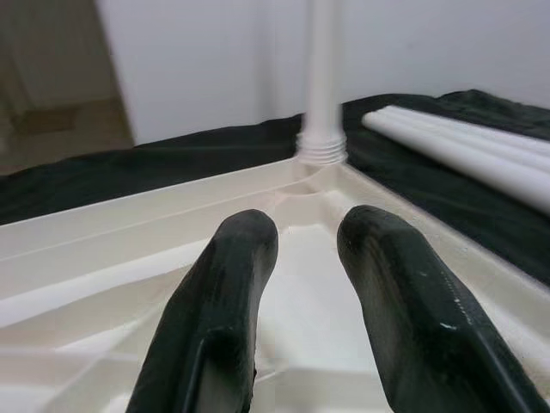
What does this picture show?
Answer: Two black gripper fingers reach over a white plastic piece with raised edges, which has a white post standing at its corner and white tubes lying on dark cloth beside it.
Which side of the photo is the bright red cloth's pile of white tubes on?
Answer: The white tubes are on the right, but the cloth under them is black, not red.
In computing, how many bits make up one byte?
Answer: One byte is made up of eight bits.
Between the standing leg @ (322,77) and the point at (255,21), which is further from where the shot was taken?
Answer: The point at (255,21).
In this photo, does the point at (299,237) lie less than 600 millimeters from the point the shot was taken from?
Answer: Yes.
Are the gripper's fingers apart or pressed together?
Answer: Apart; it is open
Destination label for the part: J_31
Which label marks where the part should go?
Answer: The part should go to J_31.
